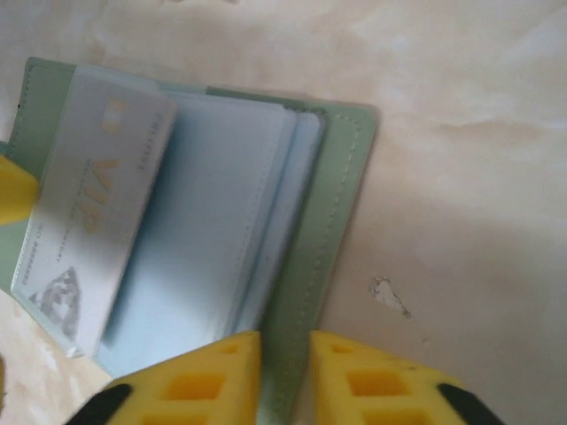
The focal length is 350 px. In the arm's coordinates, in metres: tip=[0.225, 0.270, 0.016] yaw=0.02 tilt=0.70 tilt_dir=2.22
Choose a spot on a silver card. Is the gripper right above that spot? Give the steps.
Silver card: pixel (93, 212)
Going straight down, the gripper lands at: (295, 342)
Error right in the image ≈ -0.066 m
Error up in the image ≈ 0.038 m
Image right, in the arm's axes = (cos(yaw), sin(yaw)) = (cos(0.02), sin(0.02)) = (1.000, 0.020)
Image up, in the arm's axes = (-sin(yaw), cos(yaw)) = (-0.020, 1.000)
Move = error right × image right + error up × image up = -0.066 × (1.000, 0.020) + 0.038 × (-0.020, 1.000) = (-0.067, 0.037) m
Goal = tip + move = (0.225, 0.270) + (-0.067, 0.037) = (0.158, 0.307) m
Length of the move = √((-0.067)² + 0.037²) = 0.077 m
Lined up (within 0.02 m)? 0.077 ≥ 0.02, so no
